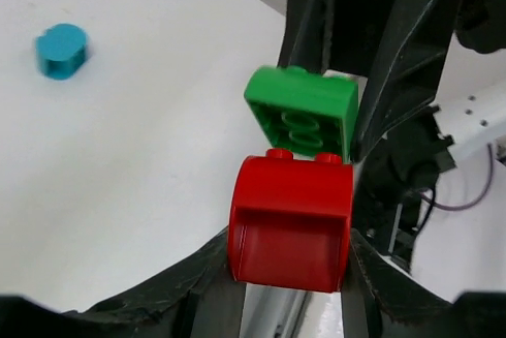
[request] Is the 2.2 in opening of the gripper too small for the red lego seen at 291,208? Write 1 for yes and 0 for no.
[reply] 0
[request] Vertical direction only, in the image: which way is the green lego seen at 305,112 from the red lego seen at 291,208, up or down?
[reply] up
